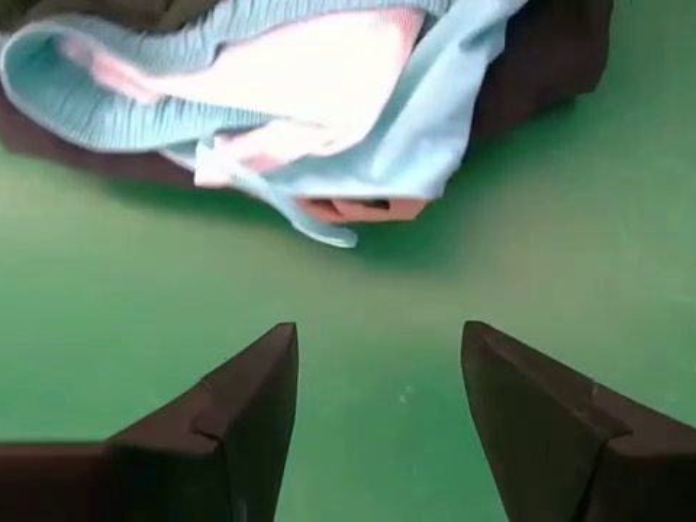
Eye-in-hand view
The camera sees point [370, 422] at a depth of 233 mm.
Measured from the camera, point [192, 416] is 60 mm away.
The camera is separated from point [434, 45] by 183 mm.
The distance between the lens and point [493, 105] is 226 mm.
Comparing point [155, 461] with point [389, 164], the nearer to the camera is point [155, 461].
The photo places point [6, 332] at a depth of 303 mm.
